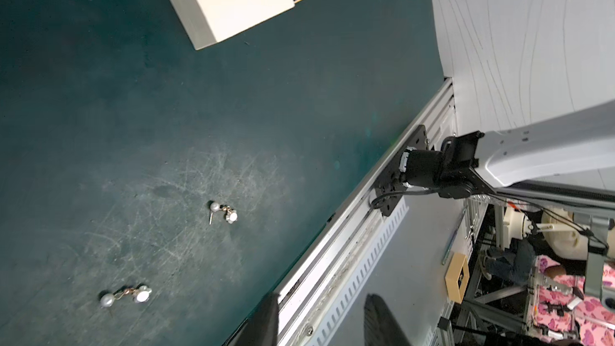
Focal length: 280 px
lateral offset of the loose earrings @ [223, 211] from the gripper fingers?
91 mm to the left.
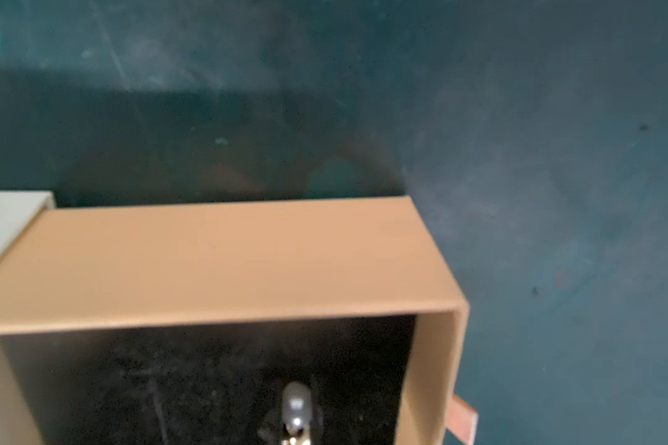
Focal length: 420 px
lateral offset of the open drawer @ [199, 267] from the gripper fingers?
15 mm to the left.
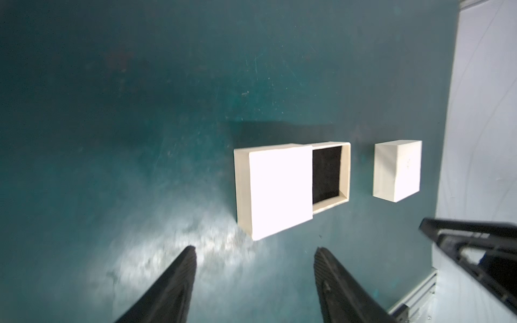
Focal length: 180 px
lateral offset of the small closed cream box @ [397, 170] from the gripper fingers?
231 mm to the right.
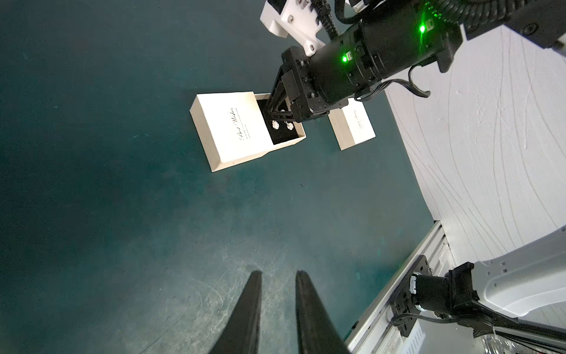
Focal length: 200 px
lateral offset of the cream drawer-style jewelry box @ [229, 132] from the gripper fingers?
58 mm to the left.
